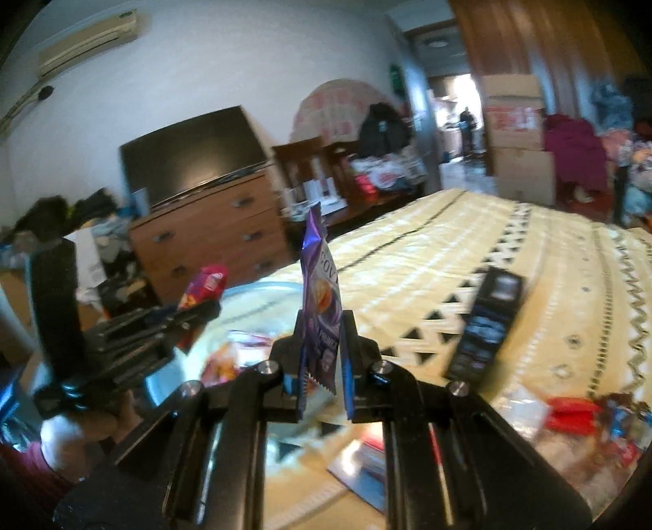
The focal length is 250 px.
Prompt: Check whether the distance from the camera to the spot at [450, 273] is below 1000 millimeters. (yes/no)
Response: yes

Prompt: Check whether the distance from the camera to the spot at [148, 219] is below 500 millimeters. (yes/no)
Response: no

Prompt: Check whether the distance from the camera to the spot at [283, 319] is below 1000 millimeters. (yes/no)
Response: yes

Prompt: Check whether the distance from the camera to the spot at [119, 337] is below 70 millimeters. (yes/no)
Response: no

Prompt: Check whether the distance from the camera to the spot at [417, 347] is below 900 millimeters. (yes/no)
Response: yes

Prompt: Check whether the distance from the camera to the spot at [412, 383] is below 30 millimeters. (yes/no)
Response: no

